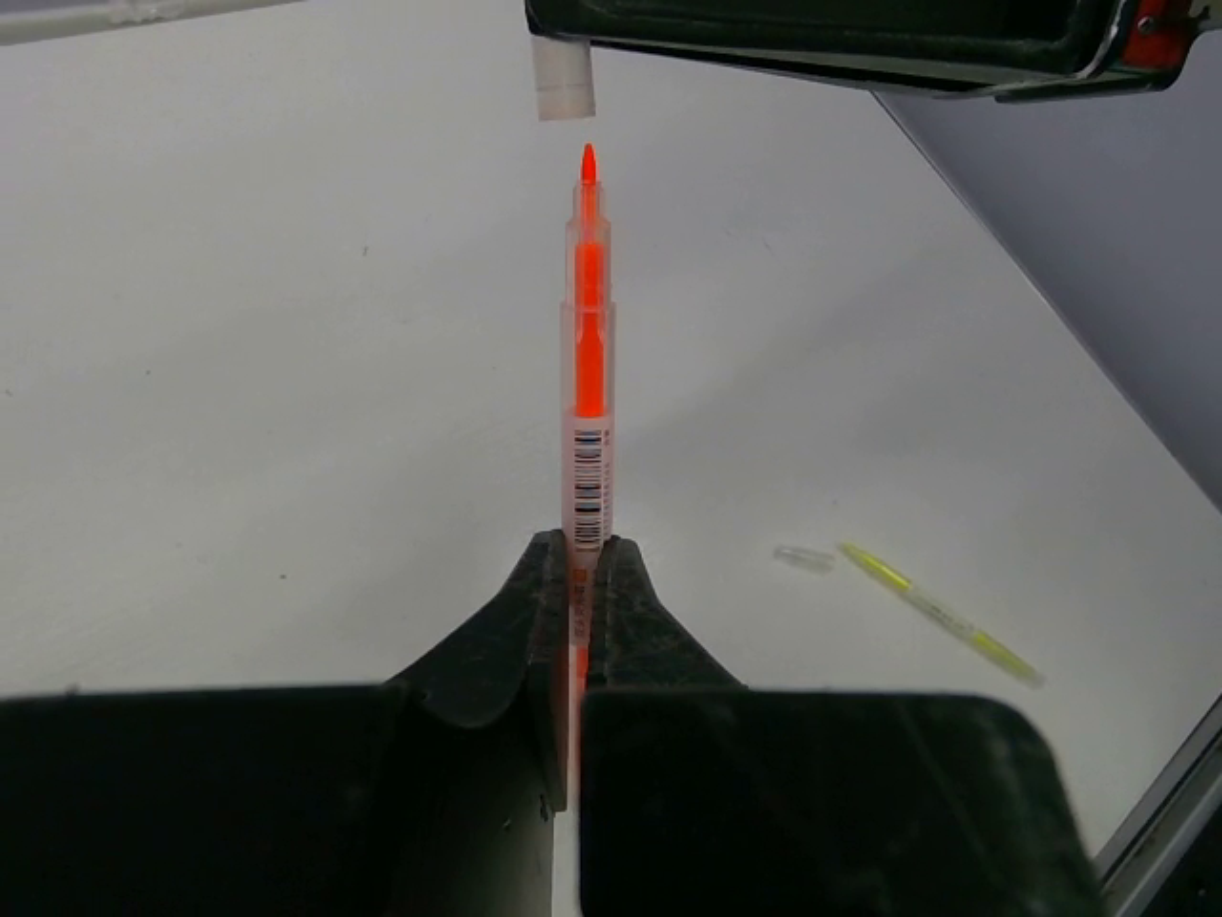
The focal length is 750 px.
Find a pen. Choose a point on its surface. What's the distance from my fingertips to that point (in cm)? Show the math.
Where the fingertips would meet: pixel (586, 550), depth ≈ 14.9 cm
Pen: pixel (881, 572), depth ≈ 44.3 cm
Forward = object depth − fingertip depth = 44.3 − 14.9 = 29.4 cm
Right of the fingertips ≈ 16.3 cm
Down from the fingertips ≈ 4.5 cm
Total distance = √(forward² + right² + down²) = √(29.4² + 16.3² + 4.5²) = 33.9 cm
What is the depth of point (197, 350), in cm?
37.2
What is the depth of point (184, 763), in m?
0.032
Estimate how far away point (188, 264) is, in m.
0.388
